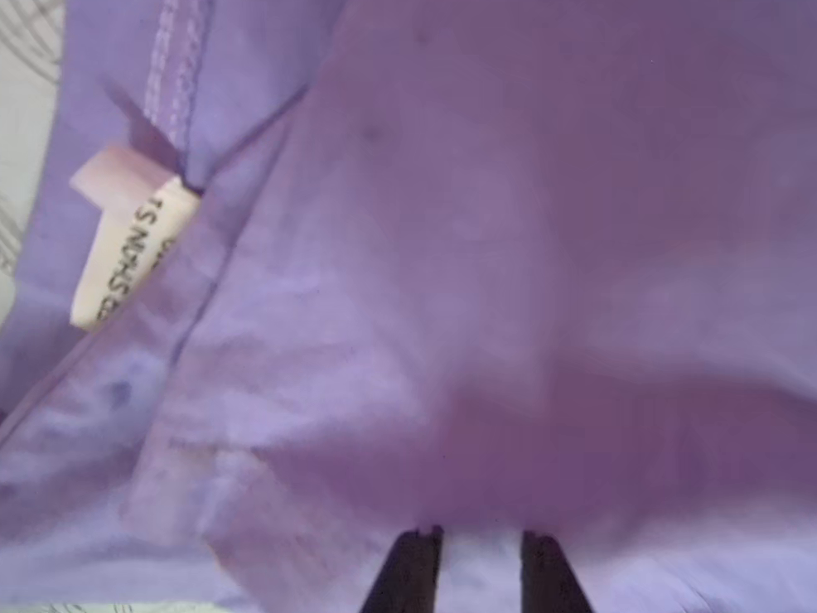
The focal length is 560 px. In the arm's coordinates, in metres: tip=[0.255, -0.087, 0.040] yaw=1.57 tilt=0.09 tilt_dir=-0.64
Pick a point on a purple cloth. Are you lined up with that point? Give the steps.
Purple cloth: pixel (729, 123)
Where the gripper would land: (488, 423)
Gap right in the picture ≈ 0.038 m
Gap up in the picture ≈ 0.064 m
Picture right, in the arm's axes = (cos(yaw), sin(yaw)) = (cos(1.57), sin(1.57)) = (0.001, 1.000)
Picture up, in the arm's axes = (-sin(yaw), cos(yaw)) = (-1.000, 0.001)
Move = gap right × picture right + gap up × picture up = 0.038 × (0.001, 1.000) + 0.064 × (-1.000, 0.001) = (-0.064, 0.038) m
Target = tip + move = (0.255, -0.087) + (-0.064, 0.038) = (0.191, -0.049) m
Length of the move = √((-0.064)² + 0.038²) = 0.074 m
Lined up (within 0.02 m)? 0.074 ≥ 0.02, so no
